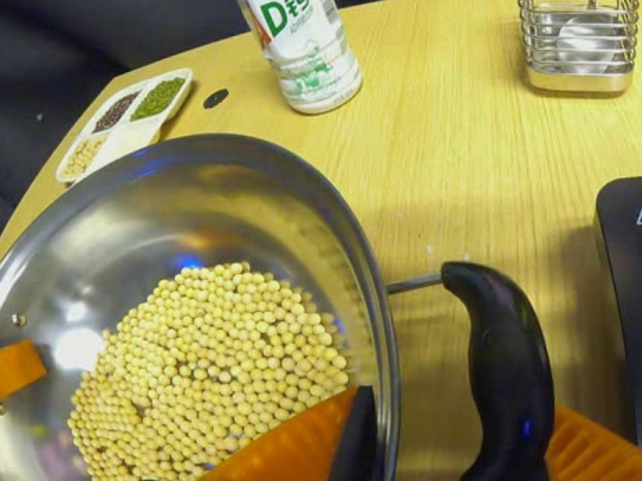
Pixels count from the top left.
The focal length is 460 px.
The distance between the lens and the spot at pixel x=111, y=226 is 261mm.
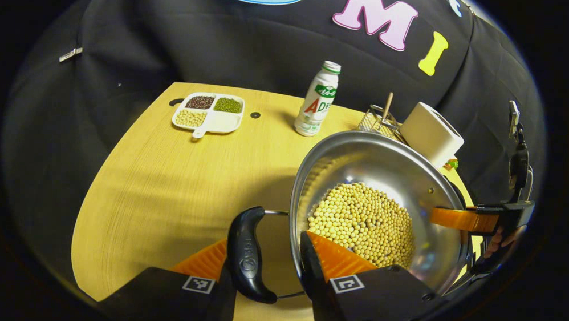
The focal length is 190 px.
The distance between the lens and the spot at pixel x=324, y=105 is 376mm.
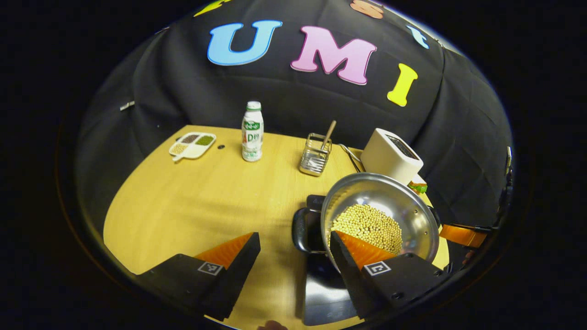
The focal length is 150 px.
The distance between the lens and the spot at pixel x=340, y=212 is 273mm.
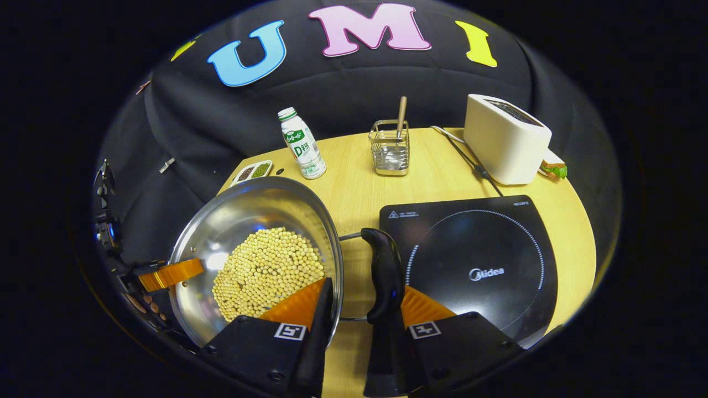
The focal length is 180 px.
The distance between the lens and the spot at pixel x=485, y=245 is 174mm.
